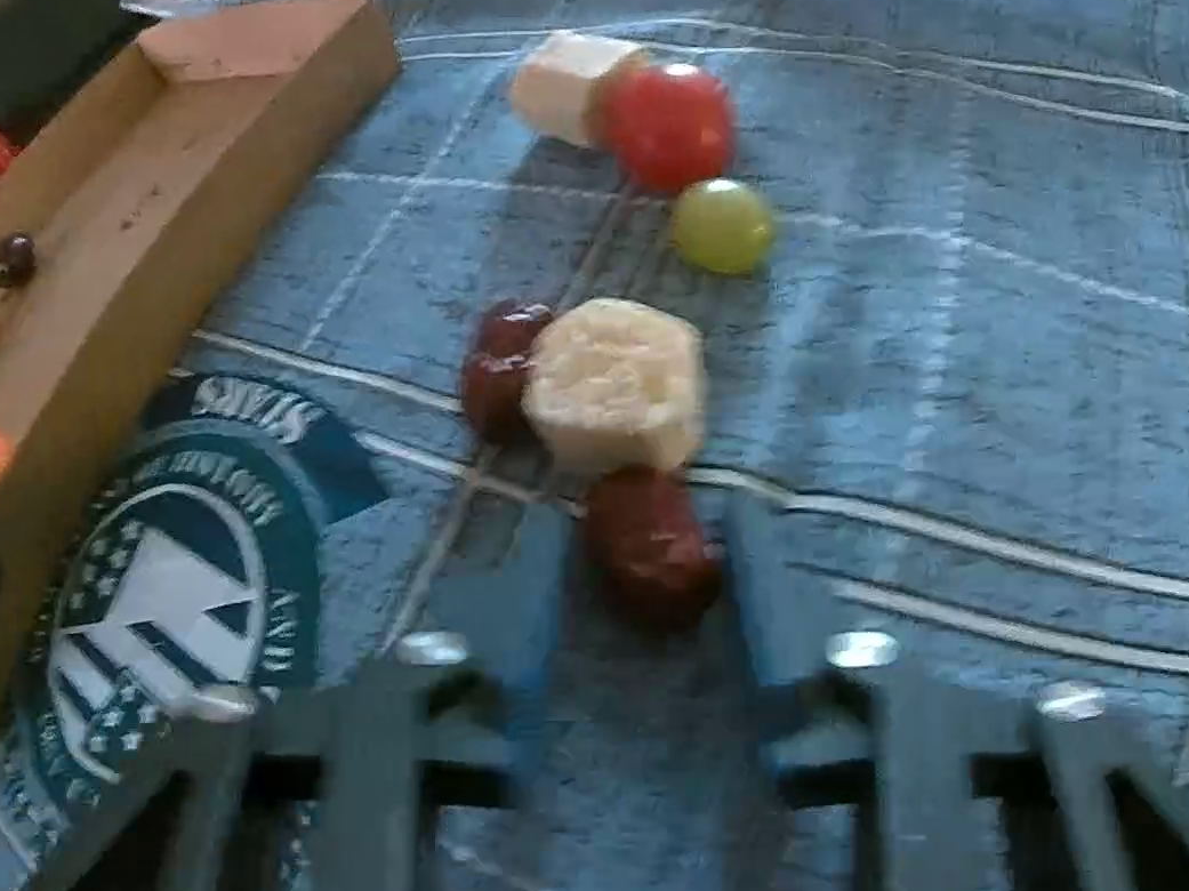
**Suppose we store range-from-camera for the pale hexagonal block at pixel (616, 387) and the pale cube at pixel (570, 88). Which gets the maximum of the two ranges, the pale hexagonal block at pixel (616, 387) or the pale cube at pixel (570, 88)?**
The pale cube.

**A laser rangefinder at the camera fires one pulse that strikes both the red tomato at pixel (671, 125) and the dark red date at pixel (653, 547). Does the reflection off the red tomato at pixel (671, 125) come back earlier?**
No.

